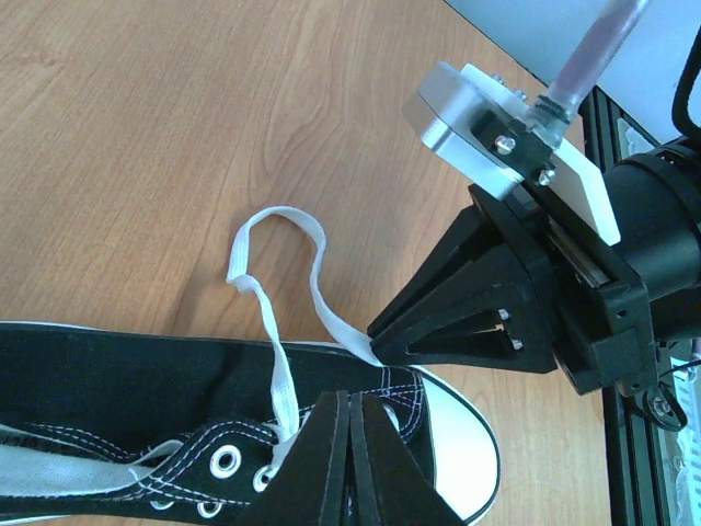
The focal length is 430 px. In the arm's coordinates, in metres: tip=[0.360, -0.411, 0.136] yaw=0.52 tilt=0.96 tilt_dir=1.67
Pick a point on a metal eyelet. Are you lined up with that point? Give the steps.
Metal eyelet: at (225, 462)
Going straight down, the gripper lands at: (258, 430)
Offset right in the image ≈ -0.010 m
Offset up in the image ≈ -0.010 m
Image right, in the arm's axes = (cos(yaw), sin(yaw)) = (cos(0.52), sin(0.52)) = (0.868, 0.497)
Image up, in the arm's axes = (-sin(yaw), cos(yaw)) = (-0.497, 0.868)
Move = offset right × image right + offset up × image up = -0.010 × (0.868, 0.497) + (-0.010) × (-0.497, 0.868) = (-0.004, -0.014) m
Target = tip + move = (0.360, -0.411) + (-0.004, -0.014) = (0.356, -0.425) m
Distance to move = √((-0.004)² + (-0.014)²) = 0.015 m
Lined up (within 0.02 m)? 0.015 < 0.02, so yes
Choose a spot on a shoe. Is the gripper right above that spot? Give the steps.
Shoe: at (139, 426)
Going straight down, the gripper lands at: (258, 430)
Offset right in the image ≈ -0.034 m
Offset up in the image ≈ 0.001 m
Image right, in the arm's axes = (cos(yaw), sin(yaw)) = (cos(0.52), sin(0.52)) = (0.868, 0.497)
Image up, in the arm's axes = (-sin(yaw), cos(yaw)) = (-0.497, 0.868)
Move = offset right × image right + offset up × image up = -0.034 × (0.868, 0.497) + 0.001 × (-0.497, 0.868) = (-0.030, -0.016) m
Target = tip + move = (0.360, -0.411) + (-0.030, -0.016) = (0.330, -0.427) m
Distance to move = √((-0.030)² + (-0.016)²) = 0.034 m
Lined up (within 0.02 m)? 0.034 ≥ 0.02, so no
